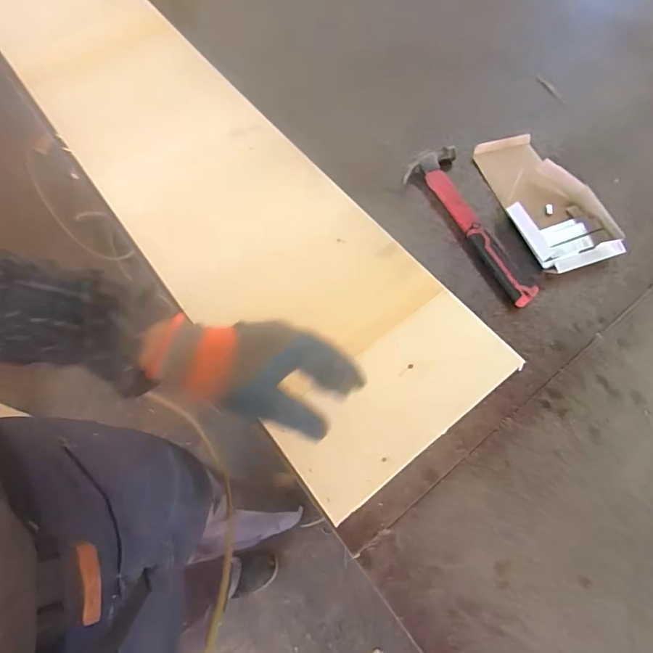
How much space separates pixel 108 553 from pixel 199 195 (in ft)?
1.91

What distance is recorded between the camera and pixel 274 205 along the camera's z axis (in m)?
0.73

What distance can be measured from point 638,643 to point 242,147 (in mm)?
898

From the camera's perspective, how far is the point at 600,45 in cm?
105.9

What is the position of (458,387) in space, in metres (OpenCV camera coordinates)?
(0.176, 0.082, 0.566)

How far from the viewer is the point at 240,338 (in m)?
0.37

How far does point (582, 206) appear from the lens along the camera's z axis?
0.72 m

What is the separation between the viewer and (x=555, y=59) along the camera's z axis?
1.10 m

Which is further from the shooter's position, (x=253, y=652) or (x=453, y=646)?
(x=253, y=652)

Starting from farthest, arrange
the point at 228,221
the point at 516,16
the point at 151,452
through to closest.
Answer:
the point at 516,16, the point at 228,221, the point at 151,452

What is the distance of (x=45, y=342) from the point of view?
13.46 inches

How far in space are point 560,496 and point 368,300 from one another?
0.36 meters

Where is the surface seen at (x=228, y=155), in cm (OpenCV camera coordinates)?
(-17.9, -31.4, 77.7)

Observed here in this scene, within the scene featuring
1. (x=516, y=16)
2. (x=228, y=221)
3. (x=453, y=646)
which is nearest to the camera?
(x=453, y=646)

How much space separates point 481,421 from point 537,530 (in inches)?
5.60

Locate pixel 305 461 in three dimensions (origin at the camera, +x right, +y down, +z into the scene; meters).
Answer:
(-0.026, 0.173, 0.541)

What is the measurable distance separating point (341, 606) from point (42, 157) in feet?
7.06

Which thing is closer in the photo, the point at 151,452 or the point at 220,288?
the point at 151,452

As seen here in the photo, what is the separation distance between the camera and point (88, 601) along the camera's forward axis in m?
0.36

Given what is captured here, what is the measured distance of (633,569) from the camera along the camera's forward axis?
1.636ft

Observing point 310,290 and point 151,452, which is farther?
point 310,290

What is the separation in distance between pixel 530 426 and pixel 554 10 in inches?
42.27

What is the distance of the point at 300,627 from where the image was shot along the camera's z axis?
1.13 meters
